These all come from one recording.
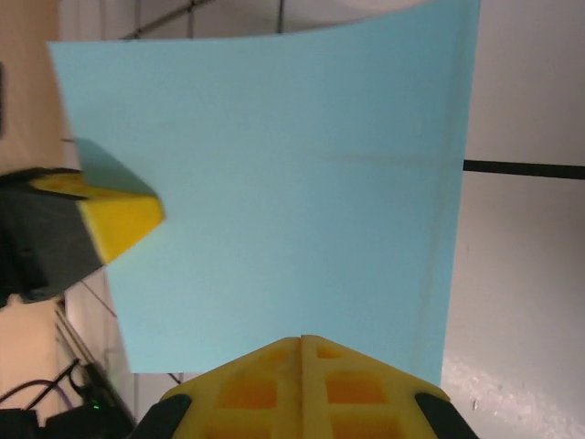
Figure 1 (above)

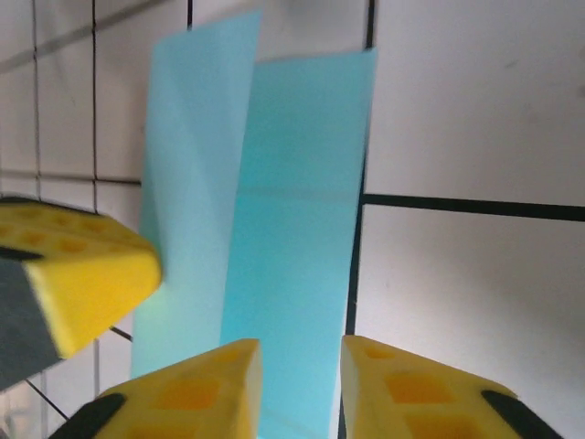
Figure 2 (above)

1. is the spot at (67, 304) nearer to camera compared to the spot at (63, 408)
Yep.
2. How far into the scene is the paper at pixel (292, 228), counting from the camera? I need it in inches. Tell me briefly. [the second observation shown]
Estimated at 5.9in.
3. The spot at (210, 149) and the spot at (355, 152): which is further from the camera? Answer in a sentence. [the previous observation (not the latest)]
That would be the spot at (210, 149).
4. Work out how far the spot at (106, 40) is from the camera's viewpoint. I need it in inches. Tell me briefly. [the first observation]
15.2in from the camera.
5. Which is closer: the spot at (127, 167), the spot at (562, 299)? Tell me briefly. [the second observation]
The spot at (562, 299), it seems.
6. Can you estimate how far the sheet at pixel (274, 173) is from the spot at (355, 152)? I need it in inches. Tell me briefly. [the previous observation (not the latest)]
Best guess: 1.9in.
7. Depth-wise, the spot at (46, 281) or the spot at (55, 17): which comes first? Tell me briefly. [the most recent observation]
Looks like the spot at (46, 281).
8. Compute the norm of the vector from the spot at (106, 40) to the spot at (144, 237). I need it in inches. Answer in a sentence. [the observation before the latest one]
It comes to 11.9in.
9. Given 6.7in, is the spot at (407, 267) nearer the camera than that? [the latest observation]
Yep.
